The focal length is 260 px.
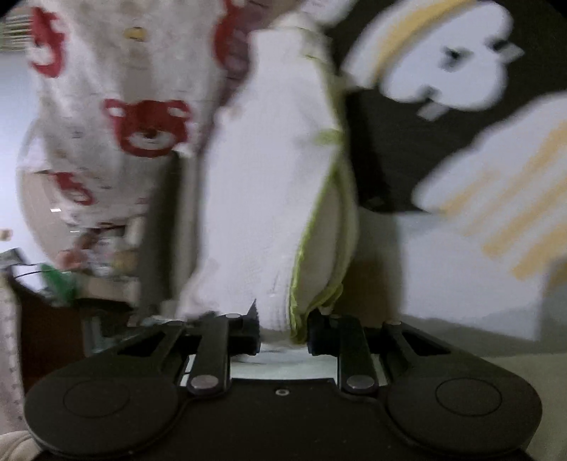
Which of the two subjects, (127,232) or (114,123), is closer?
(114,123)

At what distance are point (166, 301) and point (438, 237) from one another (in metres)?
0.466

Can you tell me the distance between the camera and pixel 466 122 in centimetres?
11.4

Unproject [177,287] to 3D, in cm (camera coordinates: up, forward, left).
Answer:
(-8.3, 46.0, 19.6)

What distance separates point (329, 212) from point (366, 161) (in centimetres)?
8.5

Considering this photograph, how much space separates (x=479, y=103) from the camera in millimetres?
105

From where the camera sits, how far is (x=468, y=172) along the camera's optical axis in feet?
0.374

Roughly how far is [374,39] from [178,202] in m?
0.467

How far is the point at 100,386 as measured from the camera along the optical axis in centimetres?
4.5

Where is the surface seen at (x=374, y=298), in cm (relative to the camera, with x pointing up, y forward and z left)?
(-3.7, 16.6, -6.0)

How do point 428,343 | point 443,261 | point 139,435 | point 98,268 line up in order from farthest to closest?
point 98,268 > point 443,261 > point 428,343 > point 139,435

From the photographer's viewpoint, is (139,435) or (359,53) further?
(359,53)

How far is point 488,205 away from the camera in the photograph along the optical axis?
0.103 metres

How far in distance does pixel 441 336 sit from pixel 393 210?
0.085 m

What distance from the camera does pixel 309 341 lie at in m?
0.096

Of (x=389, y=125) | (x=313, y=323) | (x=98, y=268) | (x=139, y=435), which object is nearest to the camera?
(x=139, y=435)

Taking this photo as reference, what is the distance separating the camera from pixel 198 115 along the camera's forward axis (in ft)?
1.820

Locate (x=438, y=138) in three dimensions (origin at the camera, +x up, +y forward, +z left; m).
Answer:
(0.064, 0.133, -0.095)

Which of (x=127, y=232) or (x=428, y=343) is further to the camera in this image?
(x=127, y=232)

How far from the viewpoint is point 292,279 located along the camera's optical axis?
0.111 meters

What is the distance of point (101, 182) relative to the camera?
725 millimetres

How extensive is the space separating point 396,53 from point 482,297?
0.186 meters

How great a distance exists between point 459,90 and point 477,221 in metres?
0.084
